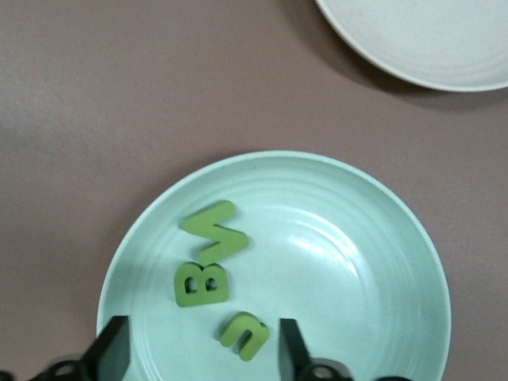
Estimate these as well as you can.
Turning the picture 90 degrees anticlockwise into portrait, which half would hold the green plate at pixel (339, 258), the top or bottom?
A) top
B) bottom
A) top

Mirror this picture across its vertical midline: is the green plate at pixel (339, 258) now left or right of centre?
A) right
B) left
B) left

